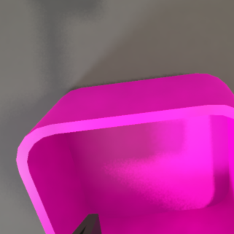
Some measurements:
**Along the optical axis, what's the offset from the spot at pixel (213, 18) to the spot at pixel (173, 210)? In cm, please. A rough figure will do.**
approx. 7 centimeters

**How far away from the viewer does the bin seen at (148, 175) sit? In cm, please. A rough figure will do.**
approx. 24 centimeters

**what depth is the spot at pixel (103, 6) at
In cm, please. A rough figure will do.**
approx. 20 centimeters

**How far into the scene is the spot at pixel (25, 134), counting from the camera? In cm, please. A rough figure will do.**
approx. 24 centimeters

